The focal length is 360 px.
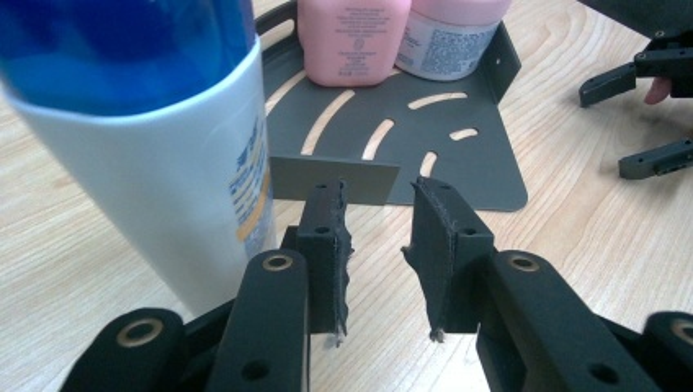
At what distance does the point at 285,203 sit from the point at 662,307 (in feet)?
0.763

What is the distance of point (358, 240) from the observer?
20.8 cm

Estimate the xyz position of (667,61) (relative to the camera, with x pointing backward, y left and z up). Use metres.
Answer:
(-0.264, -0.240, 0.101)

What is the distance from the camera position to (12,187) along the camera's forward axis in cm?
19.8

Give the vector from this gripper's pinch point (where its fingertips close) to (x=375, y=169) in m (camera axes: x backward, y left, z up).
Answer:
(-0.078, -0.006, 0.022)

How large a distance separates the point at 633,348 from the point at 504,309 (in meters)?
0.021

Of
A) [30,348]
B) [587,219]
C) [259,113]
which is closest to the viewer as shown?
[259,113]

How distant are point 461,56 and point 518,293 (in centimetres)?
25.3

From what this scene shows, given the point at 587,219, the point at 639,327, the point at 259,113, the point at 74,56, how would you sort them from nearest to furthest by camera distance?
the point at 74,56 → the point at 259,113 → the point at 639,327 → the point at 587,219

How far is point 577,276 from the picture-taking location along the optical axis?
0.697ft

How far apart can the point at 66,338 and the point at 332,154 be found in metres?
0.170

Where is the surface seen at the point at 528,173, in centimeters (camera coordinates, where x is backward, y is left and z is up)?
(-25.4, -13.1, 1.6)

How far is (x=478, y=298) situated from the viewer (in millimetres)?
79

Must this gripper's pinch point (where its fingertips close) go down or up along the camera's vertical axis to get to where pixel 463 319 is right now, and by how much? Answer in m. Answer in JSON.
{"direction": "down", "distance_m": 0.021}

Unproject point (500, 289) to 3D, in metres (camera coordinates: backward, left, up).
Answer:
(-0.067, -0.029, -0.018)

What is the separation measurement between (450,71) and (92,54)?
276 millimetres

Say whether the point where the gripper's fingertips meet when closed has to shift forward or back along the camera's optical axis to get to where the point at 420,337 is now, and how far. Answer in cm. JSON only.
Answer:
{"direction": "forward", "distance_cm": 6.8}

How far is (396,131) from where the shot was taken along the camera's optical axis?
0.258m

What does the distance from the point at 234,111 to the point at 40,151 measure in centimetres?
21.8

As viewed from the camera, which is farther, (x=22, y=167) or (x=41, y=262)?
(x=22, y=167)

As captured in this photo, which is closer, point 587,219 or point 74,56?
point 74,56

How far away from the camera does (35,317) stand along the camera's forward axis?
0.537 feet

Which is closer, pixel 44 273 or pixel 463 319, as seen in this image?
pixel 463 319

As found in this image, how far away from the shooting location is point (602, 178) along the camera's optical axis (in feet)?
0.856

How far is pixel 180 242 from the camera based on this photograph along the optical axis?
7.1cm

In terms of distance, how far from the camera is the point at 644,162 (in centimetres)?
23.9

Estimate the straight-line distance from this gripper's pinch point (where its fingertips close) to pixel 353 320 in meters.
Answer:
0.089
